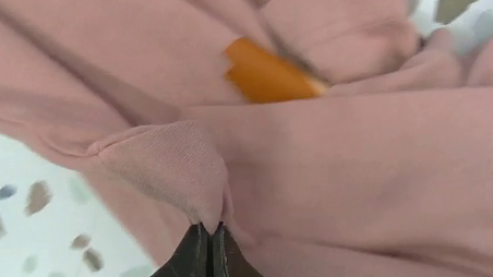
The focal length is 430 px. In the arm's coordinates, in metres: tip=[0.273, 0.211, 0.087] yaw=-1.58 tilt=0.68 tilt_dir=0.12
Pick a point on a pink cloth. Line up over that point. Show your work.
Pink cloth: pixel (392, 196)
Spot straight below the gripper: (223, 200)
Error right in the image ≈ 0.075 m
Error up in the image ≈ 0.005 m
Image right, in the arm's axes = (cos(yaw), sin(yaw)) = (cos(-1.58), sin(-1.58)) = (-0.009, -1.000)
Image up, in the arm's axes = (-sin(yaw), cos(yaw)) = (1.000, -0.009)
Move = error right × image right + error up × image up = 0.075 × (-0.009, -1.000) + 0.005 × (1.000, -0.009) = (0.004, -0.075) m
Target = tip + move = (0.273, 0.211) + (0.004, -0.075) = (0.277, 0.136) m
Length of the move = √(0.004² + (-0.075)²) = 0.075 m
Lined up already (within 0.02 m)? 0.075 ≥ 0.02, so no
